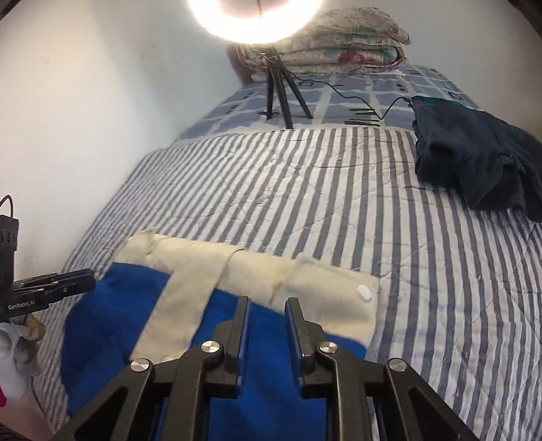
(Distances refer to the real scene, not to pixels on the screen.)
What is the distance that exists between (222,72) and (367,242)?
3.228ft

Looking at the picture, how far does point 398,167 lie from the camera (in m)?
0.334

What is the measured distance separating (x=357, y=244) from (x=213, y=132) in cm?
54.4

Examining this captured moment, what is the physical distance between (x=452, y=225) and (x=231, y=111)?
729 mm

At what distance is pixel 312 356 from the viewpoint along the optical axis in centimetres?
6.9

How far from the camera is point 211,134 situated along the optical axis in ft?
2.065

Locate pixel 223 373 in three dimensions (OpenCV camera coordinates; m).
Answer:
(-0.016, 0.051, 0.064)

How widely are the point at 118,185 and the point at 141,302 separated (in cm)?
46.9

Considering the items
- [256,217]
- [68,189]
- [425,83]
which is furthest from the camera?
[425,83]

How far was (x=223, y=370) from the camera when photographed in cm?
6.5

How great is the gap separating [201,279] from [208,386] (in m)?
0.187

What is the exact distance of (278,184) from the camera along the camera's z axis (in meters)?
0.372

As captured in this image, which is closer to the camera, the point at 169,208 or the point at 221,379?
the point at 221,379

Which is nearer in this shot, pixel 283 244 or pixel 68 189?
pixel 283 244

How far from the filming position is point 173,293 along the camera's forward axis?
9.15 inches

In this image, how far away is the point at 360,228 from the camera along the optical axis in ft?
0.903

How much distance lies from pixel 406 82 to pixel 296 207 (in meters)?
0.811

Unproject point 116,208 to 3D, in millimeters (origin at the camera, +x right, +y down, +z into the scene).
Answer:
(-381, -39, 480)

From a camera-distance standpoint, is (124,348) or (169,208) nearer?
(124,348)

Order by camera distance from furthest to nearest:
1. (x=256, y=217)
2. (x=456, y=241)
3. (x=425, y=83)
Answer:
(x=425, y=83)
(x=256, y=217)
(x=456, y=241)

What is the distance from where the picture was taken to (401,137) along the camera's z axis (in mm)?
391

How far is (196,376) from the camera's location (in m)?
0.056

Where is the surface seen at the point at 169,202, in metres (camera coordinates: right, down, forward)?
(-0.198, -0.038, 0.421)
